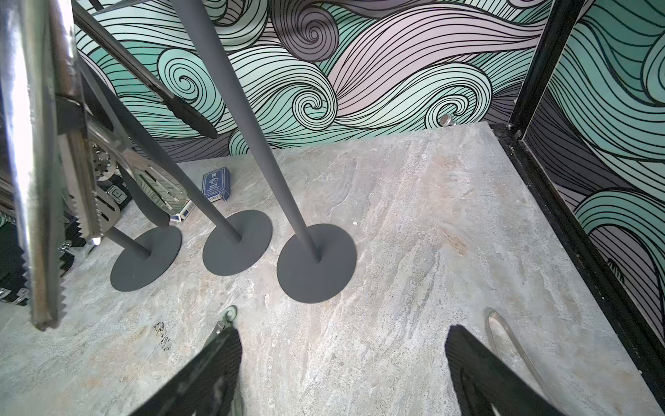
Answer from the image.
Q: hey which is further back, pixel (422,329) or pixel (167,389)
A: Pixel (422,329).
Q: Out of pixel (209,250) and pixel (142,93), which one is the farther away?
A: Pixel (142,93).
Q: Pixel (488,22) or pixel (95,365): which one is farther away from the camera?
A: Pixel (488,22).
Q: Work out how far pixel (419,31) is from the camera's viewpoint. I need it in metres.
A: Around 0.456 m.
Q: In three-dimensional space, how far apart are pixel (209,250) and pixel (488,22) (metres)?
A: Around 0.668 m.
